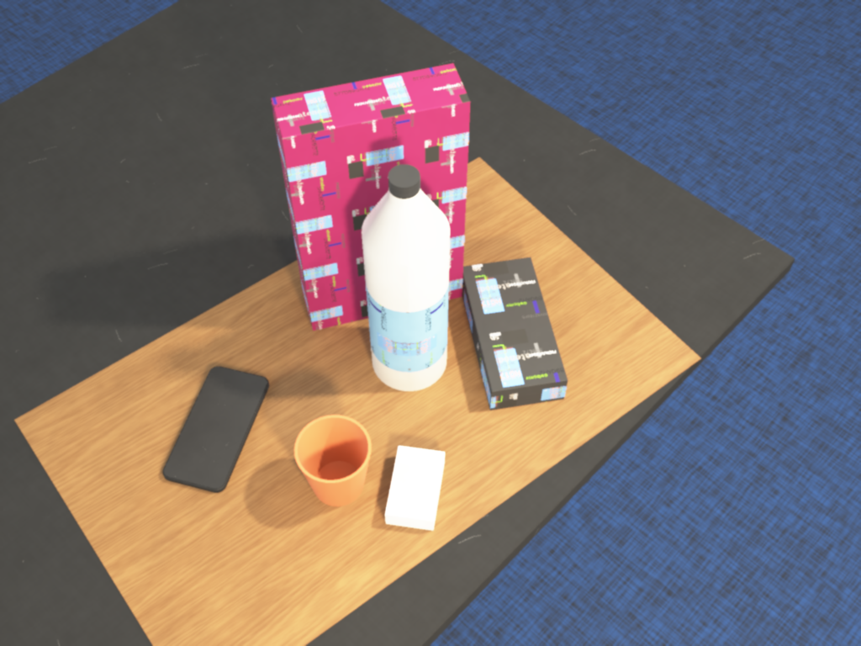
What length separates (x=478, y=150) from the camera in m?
1.422

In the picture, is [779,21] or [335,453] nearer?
[335,453]

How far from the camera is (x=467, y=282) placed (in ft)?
4.052

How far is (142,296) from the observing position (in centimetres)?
127.6

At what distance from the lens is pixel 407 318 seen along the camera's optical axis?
1.078m

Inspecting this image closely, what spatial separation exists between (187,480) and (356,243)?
1.037ft

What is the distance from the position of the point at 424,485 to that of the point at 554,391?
0.622 feet

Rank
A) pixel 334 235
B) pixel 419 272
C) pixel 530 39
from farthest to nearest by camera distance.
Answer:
pixel 530 39 > pixel 334 235 > pixel 419 272

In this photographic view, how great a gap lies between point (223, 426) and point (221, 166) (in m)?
0.413

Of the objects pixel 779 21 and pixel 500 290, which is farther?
pixel 779 21

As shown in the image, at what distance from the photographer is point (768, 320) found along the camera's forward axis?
2.145 m

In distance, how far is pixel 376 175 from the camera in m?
1.060

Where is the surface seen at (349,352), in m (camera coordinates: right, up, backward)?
(-0.096, -0.034, -1.227)

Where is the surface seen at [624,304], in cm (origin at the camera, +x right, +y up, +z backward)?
(23.8, 2.3, -126.8)

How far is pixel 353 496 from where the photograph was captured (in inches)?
43.38

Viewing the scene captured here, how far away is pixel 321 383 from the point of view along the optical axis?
1.202 metres

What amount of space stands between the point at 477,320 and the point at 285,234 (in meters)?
0.297
